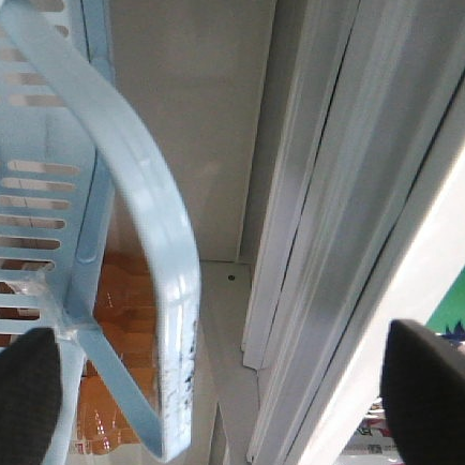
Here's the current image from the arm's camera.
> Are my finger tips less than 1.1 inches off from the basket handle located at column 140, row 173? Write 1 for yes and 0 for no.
0
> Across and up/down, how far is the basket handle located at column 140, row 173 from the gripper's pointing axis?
left 0.7 inches and up 1.6 inches
